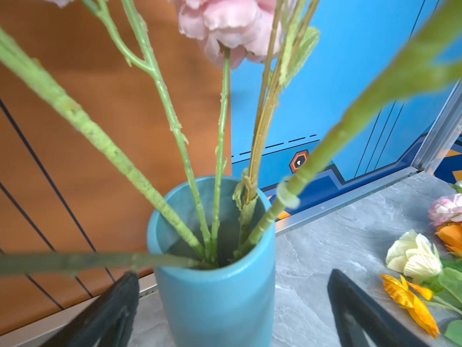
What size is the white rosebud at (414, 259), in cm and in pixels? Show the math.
Actual size ≈ 6.0 cm
Endpoints: (408, 276), (425, 236)
Apparent size = √((425 − 408)² + (276 − 236)²) = 43 px
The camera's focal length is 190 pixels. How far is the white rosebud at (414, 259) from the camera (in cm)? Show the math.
Distance from the camera = focal length × actual size ÷ apparent size = 190 × 6.0 ÷ 43 = 26.5 cm
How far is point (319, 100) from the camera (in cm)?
30.3
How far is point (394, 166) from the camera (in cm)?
53.6
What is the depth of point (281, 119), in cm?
28.8
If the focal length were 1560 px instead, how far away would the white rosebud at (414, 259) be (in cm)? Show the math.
Distance from the camera = focal length × actual size ÷ apparent size = 1560 × 6.0 ÷ 43 = 217.7 cm
